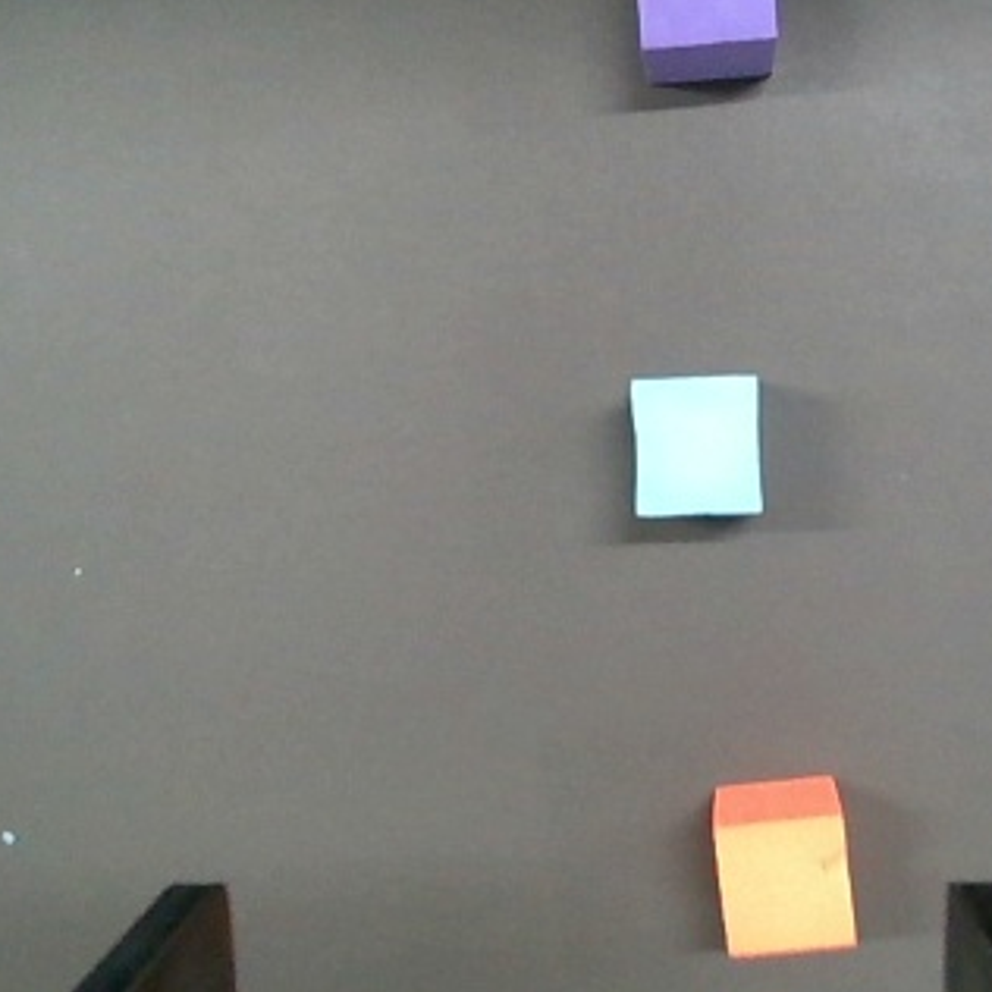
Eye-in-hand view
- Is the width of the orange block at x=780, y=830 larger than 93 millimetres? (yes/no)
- no
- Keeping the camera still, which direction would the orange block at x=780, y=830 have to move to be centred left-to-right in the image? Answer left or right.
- left
